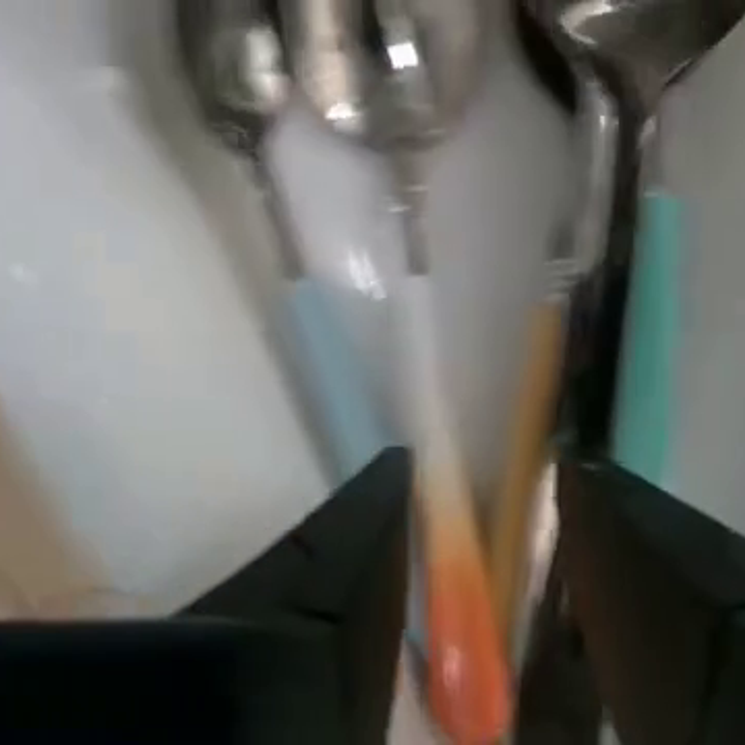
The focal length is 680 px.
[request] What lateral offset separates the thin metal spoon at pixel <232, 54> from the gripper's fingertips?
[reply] My estimate is 50 millimetres left.
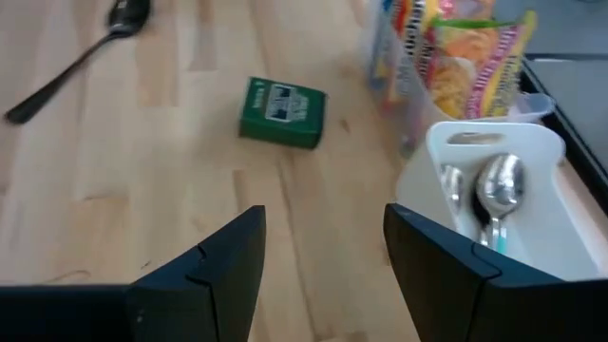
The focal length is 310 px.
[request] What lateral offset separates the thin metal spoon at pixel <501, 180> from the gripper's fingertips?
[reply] My estimate is 176 millimetres right.
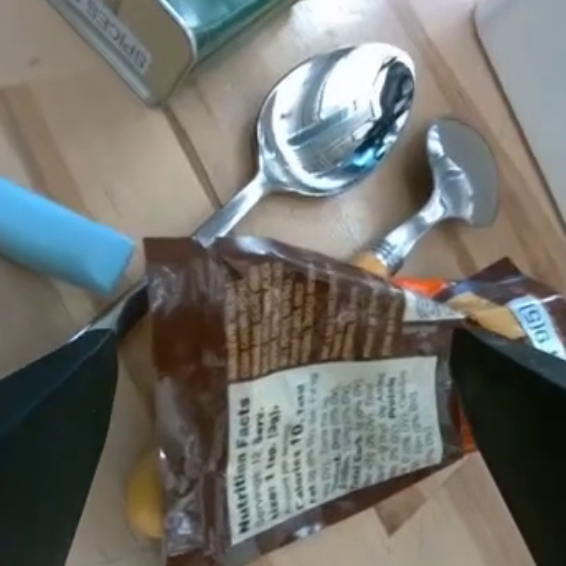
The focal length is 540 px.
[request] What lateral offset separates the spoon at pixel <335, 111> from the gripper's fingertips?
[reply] My estimate is 17 millimetres right.
